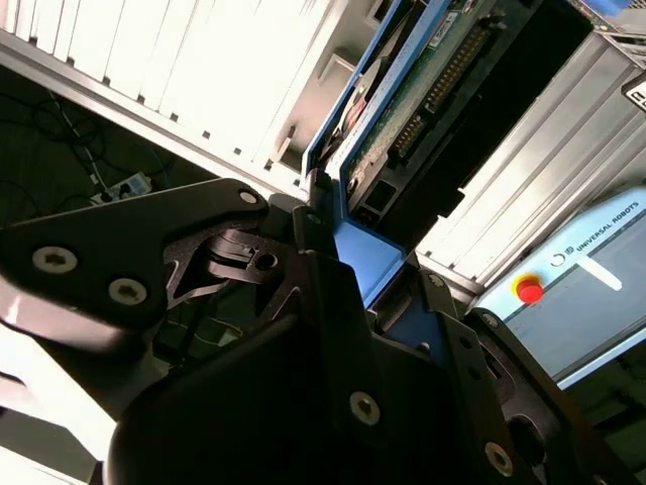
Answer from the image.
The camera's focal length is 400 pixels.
Behind the spot at pixel (475, 240), at a greater camera distance, sits the spot at pixel (179, 329), by 118.7 cm.
Judging by eye, the spot at pixel (106, 182) is 139.3 cm from the camera.
The spot at pixel (537, 335) sits 55.7 cm from the camera.
The vector from the spot at pixel (537, 335) to the spot at pixel (106, 197) has a length of 139.6 cm.
The distance from the camera to the spot at pixel (106, 197) is 140.9 cm.
The estimated depth of the spot at pixel (511, 309) from the camera is 53.4 cm.
